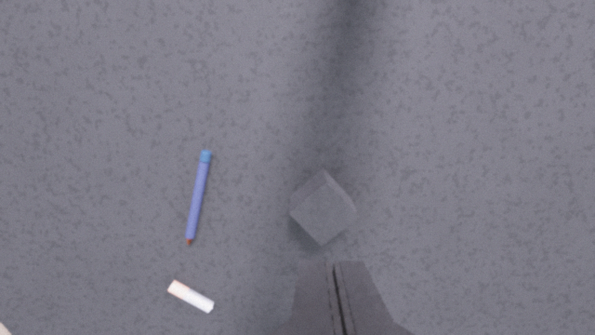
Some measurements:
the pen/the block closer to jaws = the block
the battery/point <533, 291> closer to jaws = the battery
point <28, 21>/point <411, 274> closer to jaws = point <411, 274>
